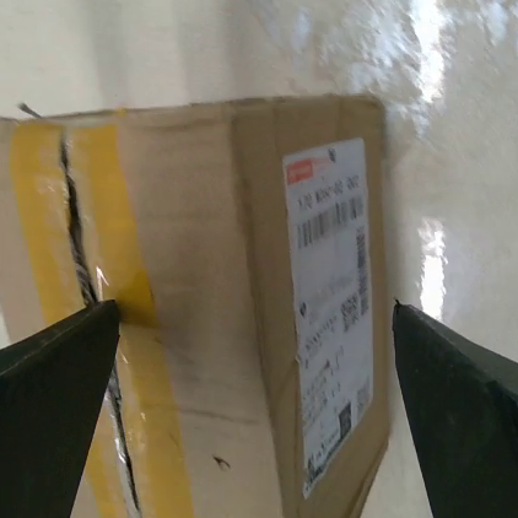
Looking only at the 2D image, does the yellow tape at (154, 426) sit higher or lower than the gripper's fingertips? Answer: The yellow tape at (154, 426) is lower in the 2D image.
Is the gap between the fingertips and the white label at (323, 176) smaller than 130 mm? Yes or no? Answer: yes
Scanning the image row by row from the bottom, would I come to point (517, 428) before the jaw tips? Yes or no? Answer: Yes.
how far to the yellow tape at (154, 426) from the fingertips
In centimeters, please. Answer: About 5.4 cm straight-line.
